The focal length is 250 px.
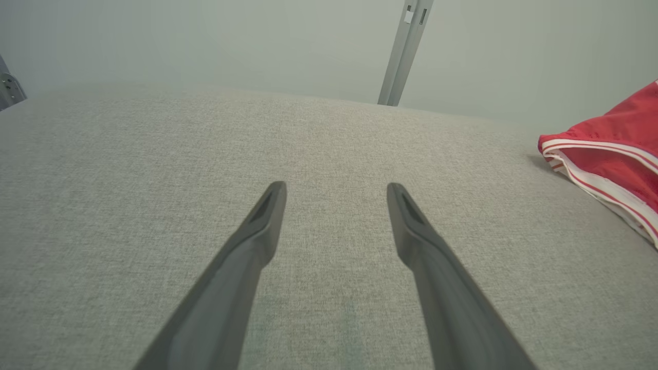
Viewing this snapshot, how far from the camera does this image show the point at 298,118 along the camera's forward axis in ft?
1.043

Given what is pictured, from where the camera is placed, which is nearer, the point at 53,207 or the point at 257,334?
the point at 257,334

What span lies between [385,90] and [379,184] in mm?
564

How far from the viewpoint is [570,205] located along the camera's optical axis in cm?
25.8

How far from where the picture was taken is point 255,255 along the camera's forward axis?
0.249 feet

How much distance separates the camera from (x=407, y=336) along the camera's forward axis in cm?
14.4

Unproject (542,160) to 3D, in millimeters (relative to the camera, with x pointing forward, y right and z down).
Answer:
(333, 293, -23)

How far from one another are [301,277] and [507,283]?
5.84 inches

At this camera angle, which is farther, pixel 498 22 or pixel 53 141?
pixel 498 22

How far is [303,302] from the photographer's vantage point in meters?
0.148

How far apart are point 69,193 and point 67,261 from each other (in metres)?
0.064

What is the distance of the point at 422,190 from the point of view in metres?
0.239

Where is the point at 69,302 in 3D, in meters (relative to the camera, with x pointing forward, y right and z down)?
(0.128, -0.141, 0.069)

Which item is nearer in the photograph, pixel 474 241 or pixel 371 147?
pixel 474 241

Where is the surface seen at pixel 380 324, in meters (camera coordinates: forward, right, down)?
(0.146, 0.031, 0.087)

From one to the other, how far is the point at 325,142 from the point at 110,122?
0.759 ft

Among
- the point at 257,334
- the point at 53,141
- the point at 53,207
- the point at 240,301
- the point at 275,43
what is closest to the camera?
the point at 240,301

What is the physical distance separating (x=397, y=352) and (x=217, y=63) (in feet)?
2.317

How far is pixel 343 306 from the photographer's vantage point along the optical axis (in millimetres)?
151

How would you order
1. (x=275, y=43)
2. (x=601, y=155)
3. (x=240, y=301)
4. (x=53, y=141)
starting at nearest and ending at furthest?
(x=240, y=301), (x=53, y=141), (x=601, y=155), (x=275, y=43)

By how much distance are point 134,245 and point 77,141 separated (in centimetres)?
15.5

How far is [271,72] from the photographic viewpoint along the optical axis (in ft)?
2.167

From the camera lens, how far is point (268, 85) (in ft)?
2.226
